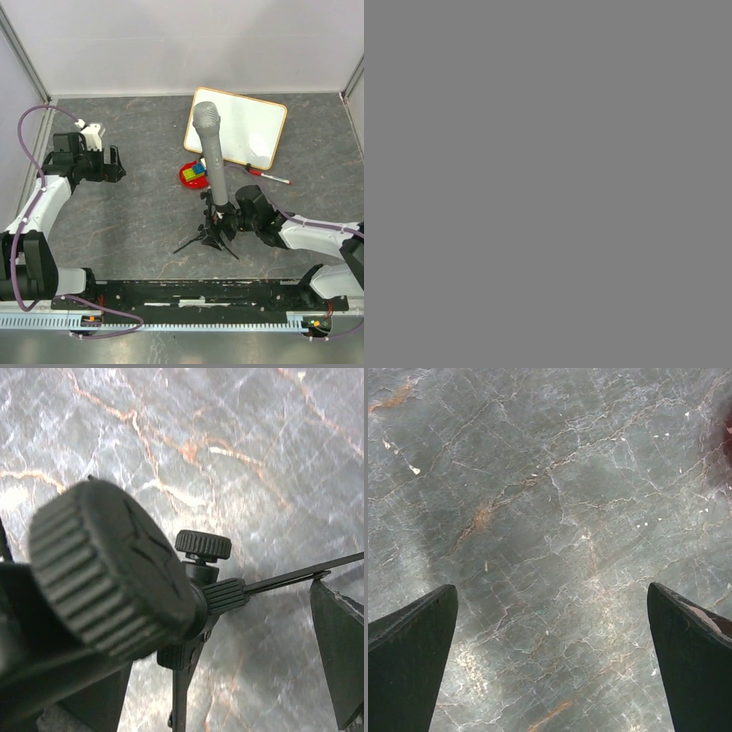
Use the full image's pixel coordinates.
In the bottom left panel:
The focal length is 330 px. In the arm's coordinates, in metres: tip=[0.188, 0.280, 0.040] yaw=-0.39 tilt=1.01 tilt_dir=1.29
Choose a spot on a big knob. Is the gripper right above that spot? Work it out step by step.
Big knob: at (111, 569)
Where the gripper would land: (227, 588)
Gap right in the image ≈ 0.001 m
Gap up in the image ≈ 0.002 m
Image right, in the arm's axes = (cos(yaw), sin(yaw)) = (cos(-0.39), sin(-0.39)) = (0.925, -0.380)
Image up, in the arm's axes = (-sin(yaw), cos(yaw)) = (0.380, 0.925)
Move = gap right × image right + gap up × image up = 0.001 × (0.925, -0.380) + 0.002 × (0.380, 0.925) = (0.002, 0.001) m
New position = tip + move = (0.188, 0.280) + (0.002, 0.001) = (0.190, 0.281) m
Distance to move = √(0.002² + 0.001²) = 0.002 m
Lined up (within 0.02 m)? 0.002 < 0.02, so yes
